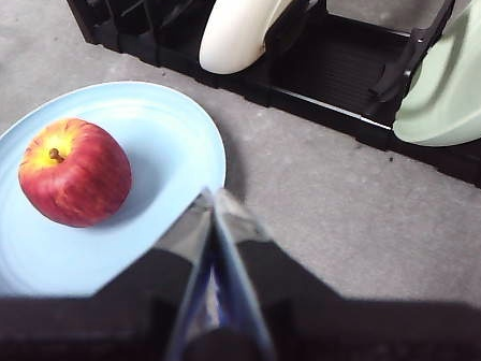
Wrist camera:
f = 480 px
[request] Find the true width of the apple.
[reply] It's about 7.6 cm across.
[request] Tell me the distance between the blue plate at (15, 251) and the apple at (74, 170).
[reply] It comes to 9.0 cm.
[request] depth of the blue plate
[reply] Close to 34.7 cm.
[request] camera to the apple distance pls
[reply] It's about 31.0 cm away.
